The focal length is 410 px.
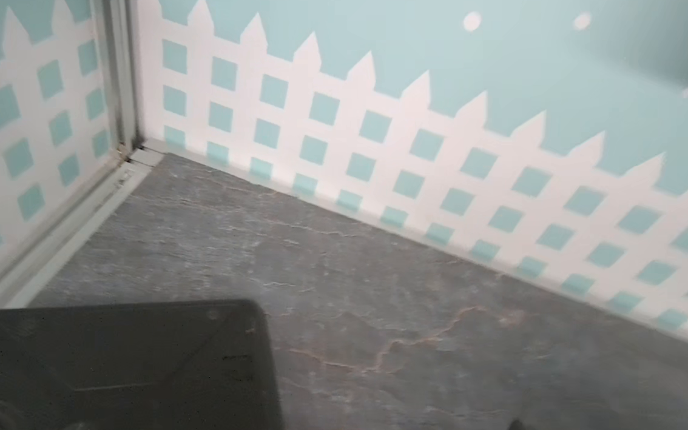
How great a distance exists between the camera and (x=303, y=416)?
0.30m

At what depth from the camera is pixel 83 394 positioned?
8.00 inches

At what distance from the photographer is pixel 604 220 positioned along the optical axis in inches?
19.00

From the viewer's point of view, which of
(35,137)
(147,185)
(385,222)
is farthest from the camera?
(385,222)

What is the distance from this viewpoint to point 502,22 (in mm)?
406

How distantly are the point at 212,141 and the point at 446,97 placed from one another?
277 mm

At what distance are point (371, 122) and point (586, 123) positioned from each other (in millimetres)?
206

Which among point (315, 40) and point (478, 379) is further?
point (315, 40)

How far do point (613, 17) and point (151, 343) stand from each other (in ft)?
1.45

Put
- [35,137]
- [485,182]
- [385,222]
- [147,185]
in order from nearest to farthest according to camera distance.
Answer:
1. [35,137]
2. [147,185]
3. [485,182]
4. [385,222]

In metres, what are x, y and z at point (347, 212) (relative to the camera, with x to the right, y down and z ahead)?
(0.001, -0.001, 0.530)

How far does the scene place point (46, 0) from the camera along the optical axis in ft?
1.14

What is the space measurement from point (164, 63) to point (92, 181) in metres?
0.15

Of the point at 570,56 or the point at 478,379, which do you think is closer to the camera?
the point at 478,379

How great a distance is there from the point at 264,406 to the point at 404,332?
197 mm

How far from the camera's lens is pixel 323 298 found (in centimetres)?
40.1

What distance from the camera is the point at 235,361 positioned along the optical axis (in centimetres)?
25.0

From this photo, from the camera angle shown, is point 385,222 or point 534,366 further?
point 385,222

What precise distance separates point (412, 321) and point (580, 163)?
0.750 feet

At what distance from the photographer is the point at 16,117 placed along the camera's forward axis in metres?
0.34

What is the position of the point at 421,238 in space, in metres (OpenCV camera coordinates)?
(0.095, 0.030, 0.532)

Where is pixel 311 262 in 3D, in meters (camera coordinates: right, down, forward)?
(-0.037, 0.049, 0.431)

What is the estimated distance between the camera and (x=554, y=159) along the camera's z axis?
0.46 meters
